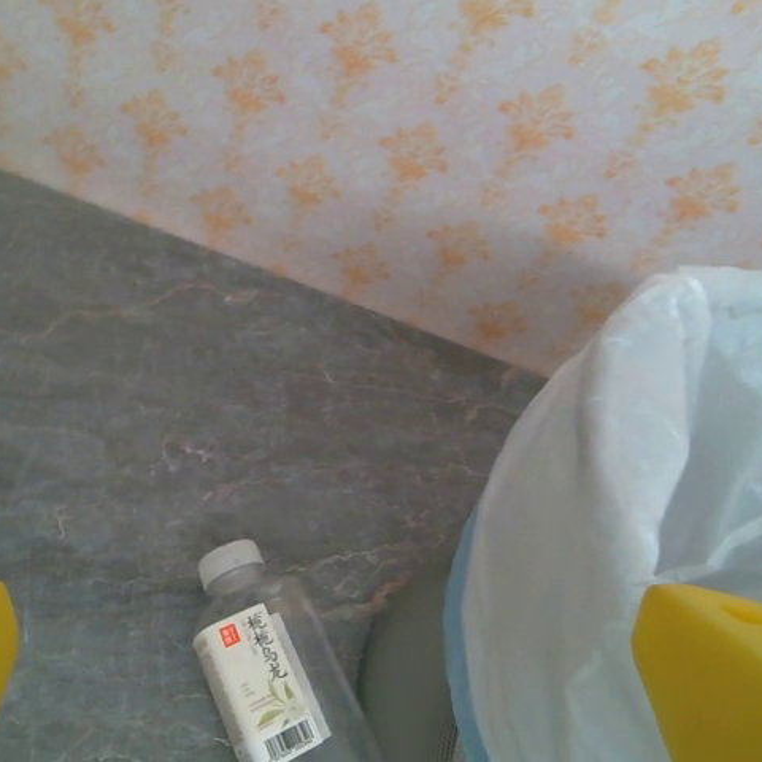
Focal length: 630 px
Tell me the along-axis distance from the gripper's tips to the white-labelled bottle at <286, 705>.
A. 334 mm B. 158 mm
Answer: B.
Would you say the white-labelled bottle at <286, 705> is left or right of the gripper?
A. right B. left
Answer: B.
